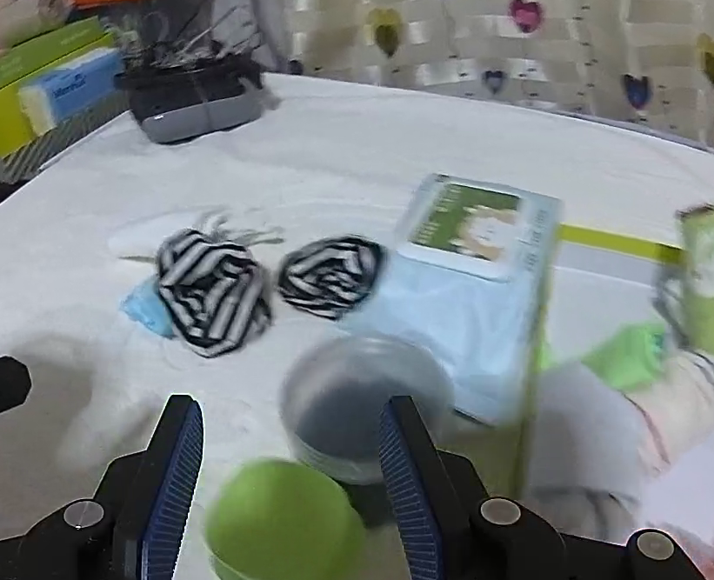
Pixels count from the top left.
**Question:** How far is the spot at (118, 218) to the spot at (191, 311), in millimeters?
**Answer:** Somewhere around 188 millimeters.

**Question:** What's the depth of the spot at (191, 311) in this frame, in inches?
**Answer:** Close to 11.8 inches.

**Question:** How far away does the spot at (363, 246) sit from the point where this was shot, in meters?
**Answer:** It's about 0.336 meters away.

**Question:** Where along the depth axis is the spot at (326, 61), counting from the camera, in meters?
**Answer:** 0.702 meters from the camera.

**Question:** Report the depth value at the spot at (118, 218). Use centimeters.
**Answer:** I'd estimate 43.2 centimeters.

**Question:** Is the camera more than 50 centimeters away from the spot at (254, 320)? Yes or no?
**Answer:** No.

